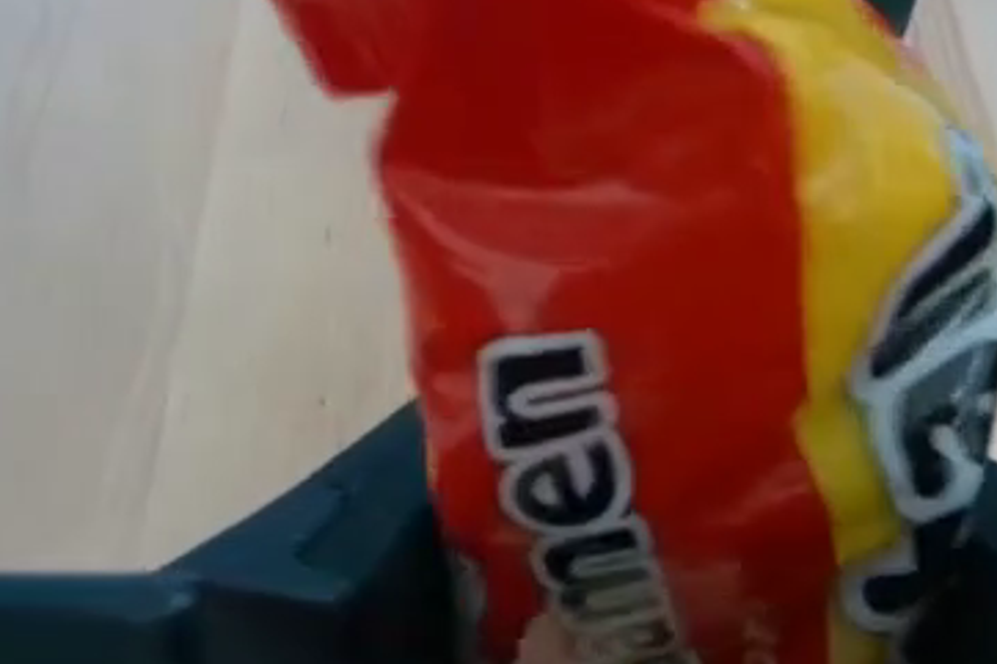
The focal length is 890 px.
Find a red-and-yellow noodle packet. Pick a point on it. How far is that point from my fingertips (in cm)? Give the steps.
Where the fingertips would meet: at (632, 392), depth: about 11.0 cm
Red-and-yellow noodle packet: at (703, 216), depth: about 5.5 cm
Forward = object depth - fingertip depth = 5.5 - 11.0 = -5.5 cm
Right of the fingertips: about -0.1 cm
Down from the fingertips: about -2.0 cm
Total distance = sqrt(forward^2 + right^2 + down^2) = sqrt((-5.5)^2 + (-0.1)^2 + (-2.0)^2) = 5.9 cm
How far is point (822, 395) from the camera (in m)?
0.057
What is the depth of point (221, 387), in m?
0.221
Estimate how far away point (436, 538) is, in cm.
7.1
